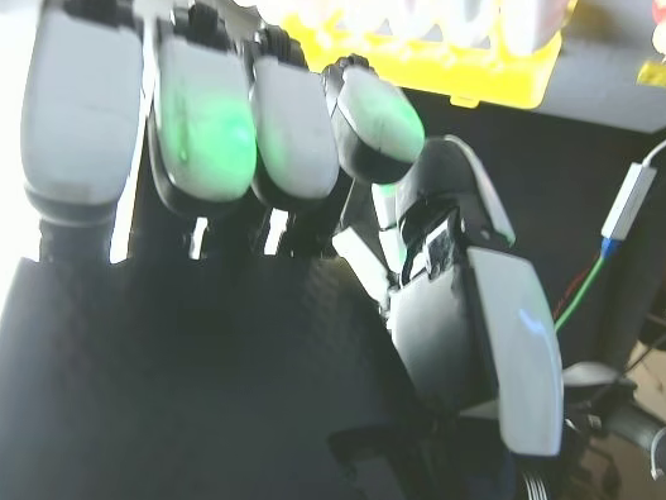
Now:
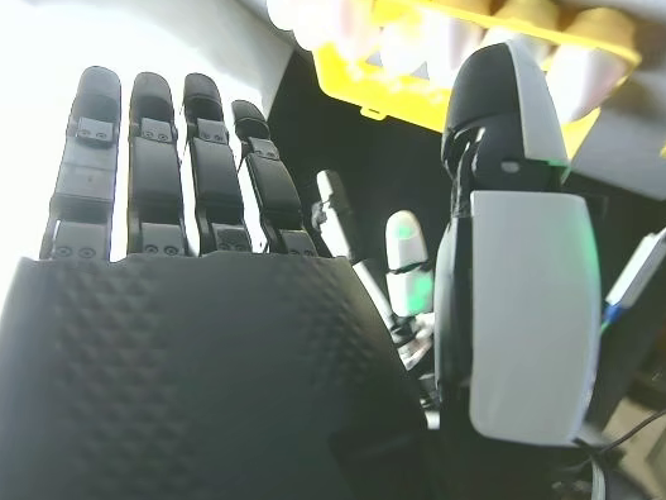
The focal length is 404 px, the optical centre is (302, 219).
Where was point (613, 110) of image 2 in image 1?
[581, 40]
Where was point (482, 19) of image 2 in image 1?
out of view
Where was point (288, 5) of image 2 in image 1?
out of view
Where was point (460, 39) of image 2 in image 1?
out of view
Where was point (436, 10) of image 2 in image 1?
out of view
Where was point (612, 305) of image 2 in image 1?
[607, 238]
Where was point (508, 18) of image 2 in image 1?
out of view
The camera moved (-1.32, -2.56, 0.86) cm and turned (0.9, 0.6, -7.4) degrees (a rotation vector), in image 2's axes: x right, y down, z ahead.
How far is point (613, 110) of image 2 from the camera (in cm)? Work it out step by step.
In image 1: (581, 40)
Lens distortion: too large to triangulate
Depth ≈ 36.2 cm
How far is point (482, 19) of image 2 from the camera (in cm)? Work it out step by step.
In image 1: out of view, so can't triangulate
Depth ≈ 25.2 cm
